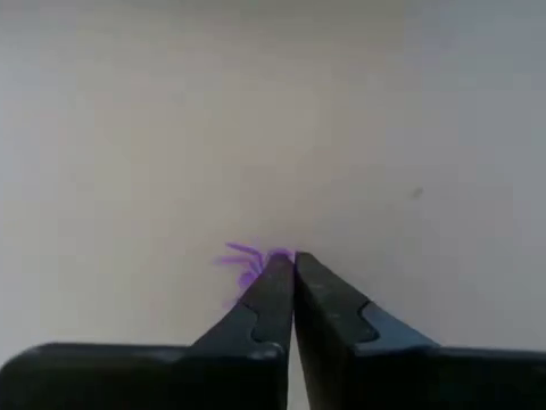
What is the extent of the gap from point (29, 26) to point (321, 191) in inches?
5.40

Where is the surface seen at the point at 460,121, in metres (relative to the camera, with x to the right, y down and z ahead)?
(0.058, -0.026, 0.120)

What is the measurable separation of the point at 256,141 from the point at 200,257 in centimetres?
4.7

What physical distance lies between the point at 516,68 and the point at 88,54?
0.491 ft

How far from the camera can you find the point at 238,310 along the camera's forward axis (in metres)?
0.07

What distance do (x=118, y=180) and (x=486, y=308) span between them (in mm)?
135

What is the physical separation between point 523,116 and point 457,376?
10.9cm

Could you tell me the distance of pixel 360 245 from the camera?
125mm

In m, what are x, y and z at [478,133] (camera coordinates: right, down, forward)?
(0.063, -0.022, 0.119)

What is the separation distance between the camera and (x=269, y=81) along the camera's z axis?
12.9 cm

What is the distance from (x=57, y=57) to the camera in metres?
0.14

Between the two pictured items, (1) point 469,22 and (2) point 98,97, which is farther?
(2) point 98,97

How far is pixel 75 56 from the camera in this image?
5.54 inches

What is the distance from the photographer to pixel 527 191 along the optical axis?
4.62 inches

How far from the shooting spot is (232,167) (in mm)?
132

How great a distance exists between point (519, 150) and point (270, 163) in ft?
0.25

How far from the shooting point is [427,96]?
0.398 ft

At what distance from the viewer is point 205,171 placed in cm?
13.3

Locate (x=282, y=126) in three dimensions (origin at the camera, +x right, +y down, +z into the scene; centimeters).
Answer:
(0.3, -2.7, 12.8)
